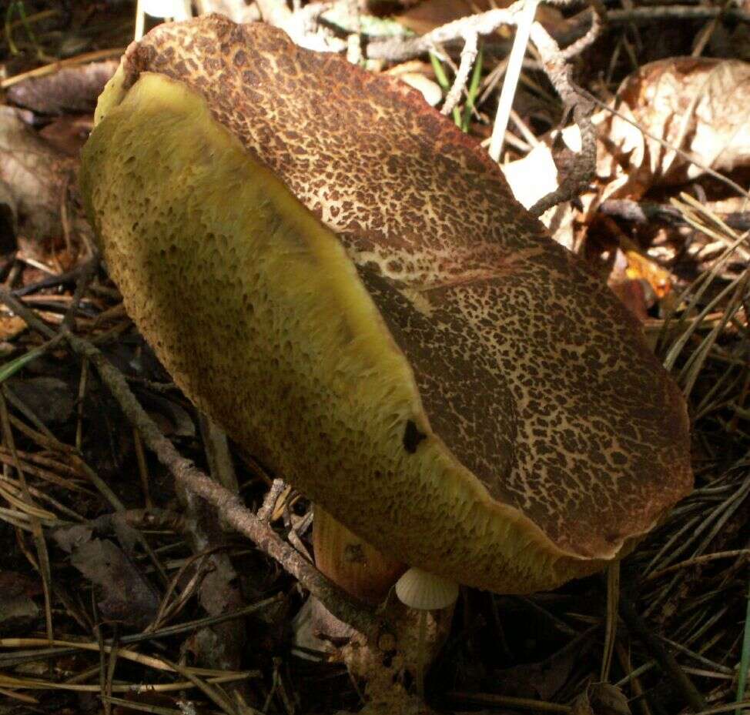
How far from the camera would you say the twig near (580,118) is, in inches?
7.6
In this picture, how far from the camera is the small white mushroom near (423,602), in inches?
5.6
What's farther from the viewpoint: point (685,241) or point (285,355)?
point (685,241)
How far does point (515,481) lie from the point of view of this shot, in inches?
5.1
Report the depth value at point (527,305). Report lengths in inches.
5.9
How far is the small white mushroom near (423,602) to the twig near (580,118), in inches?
3.4
